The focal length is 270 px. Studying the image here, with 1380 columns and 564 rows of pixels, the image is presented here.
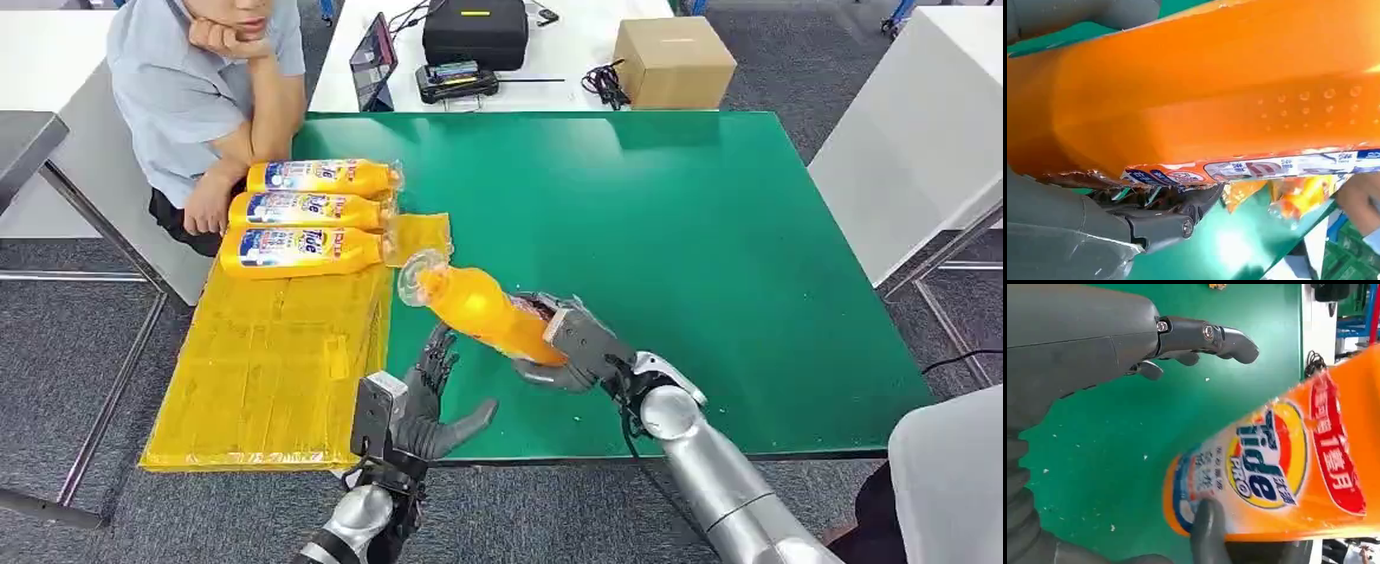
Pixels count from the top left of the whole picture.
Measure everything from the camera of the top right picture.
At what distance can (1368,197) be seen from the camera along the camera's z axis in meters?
0.700

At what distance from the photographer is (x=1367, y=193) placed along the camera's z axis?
685mm

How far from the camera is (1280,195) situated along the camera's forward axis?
1.841 feet

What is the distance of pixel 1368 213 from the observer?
0.708 meters

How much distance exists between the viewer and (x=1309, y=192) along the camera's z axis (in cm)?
53.5

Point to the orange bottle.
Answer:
(1228, 94)

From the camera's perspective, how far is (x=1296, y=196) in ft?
1.744
